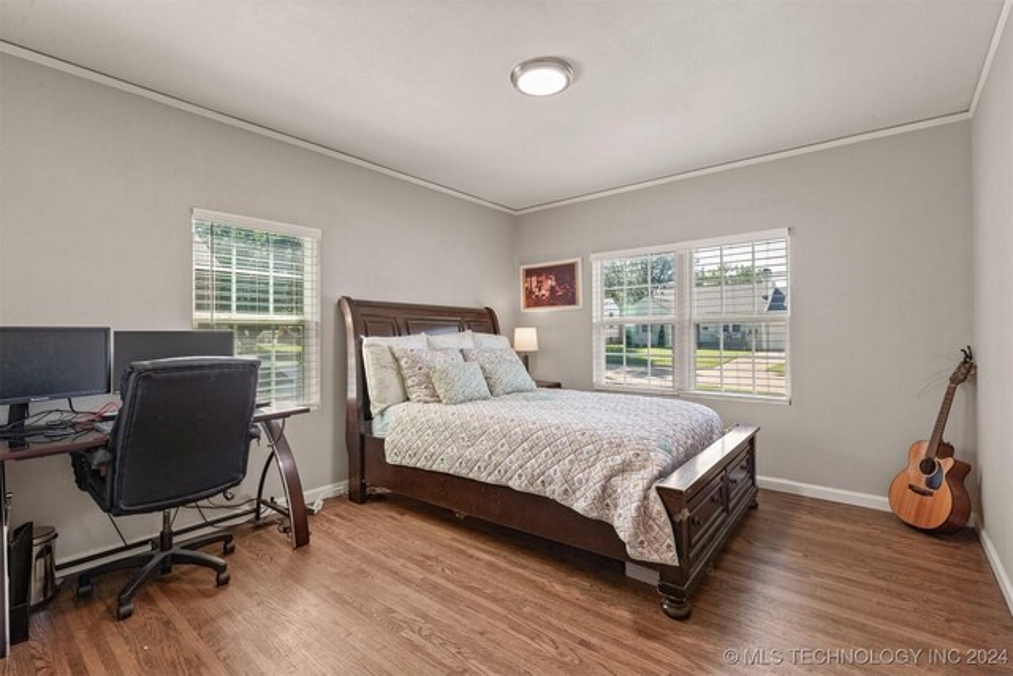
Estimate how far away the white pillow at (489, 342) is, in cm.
423.8
